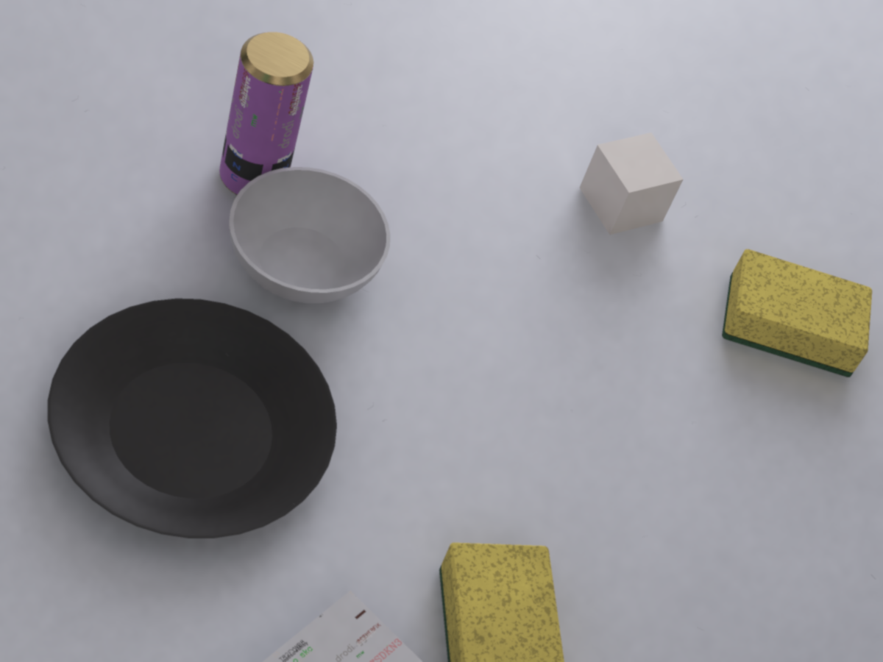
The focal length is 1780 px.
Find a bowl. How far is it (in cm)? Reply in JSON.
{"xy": [308, 234], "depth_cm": 135.3}
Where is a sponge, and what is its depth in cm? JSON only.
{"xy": [798, 313], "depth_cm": 137.1}
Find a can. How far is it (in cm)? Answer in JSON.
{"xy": [265, 107], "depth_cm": 128.2}
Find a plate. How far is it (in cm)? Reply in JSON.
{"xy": [192, 418], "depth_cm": 123.1}
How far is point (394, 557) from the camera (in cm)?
120.4
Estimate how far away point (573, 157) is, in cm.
147.0
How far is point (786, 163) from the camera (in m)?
1.522
